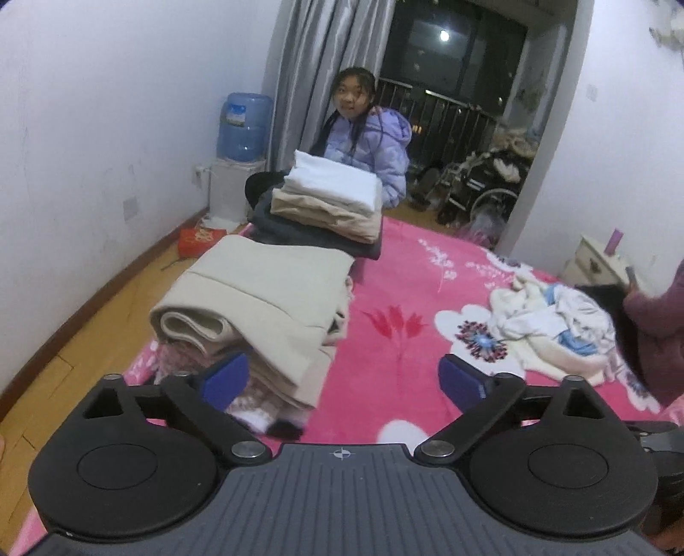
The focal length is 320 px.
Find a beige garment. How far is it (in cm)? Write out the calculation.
Position in the image: (305, 209)
Edge pixels: (271, 205), (380, 228)
Size in the image = √((380 − 271)² + (228 − 205)²) = 111 px
Real size ≈ 22.3 cm
Depth = focal length × real size / size in the image = 320 × 22.3 / 111 = 64.3 cm
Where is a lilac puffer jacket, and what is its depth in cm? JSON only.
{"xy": [381, 151], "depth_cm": 117.5}
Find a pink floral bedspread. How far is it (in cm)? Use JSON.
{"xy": [381, 392], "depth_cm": 46.5}
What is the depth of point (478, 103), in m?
2.77
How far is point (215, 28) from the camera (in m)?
1.01
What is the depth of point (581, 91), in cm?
123.4
